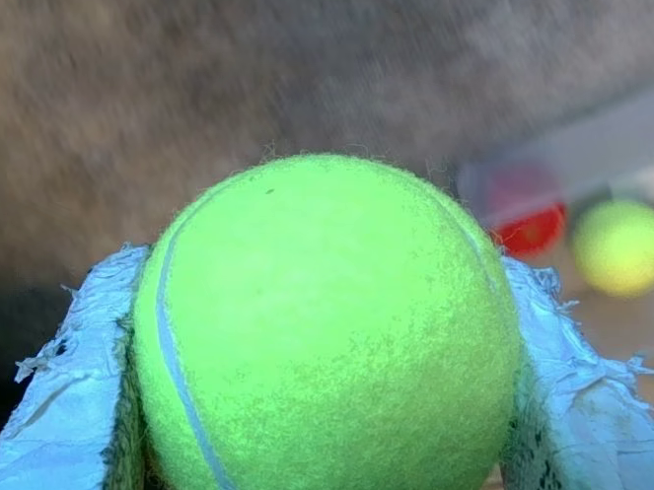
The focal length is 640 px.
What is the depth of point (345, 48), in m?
0.388
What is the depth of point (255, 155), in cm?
43.3
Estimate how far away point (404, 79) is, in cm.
40.1
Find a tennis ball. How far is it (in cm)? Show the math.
Pixel: (620, 237)
Endpoints: (595, 206), (652, 287)
Size in pixels = sqrt((652 - 595)^2 + (287 - 206)^2) = 99 px
Physical size ≈ 6.7 cm
Distance from the camera = focal length * physical size / size in pixels = 640 * 6.7 / 99 = 43.3 cm
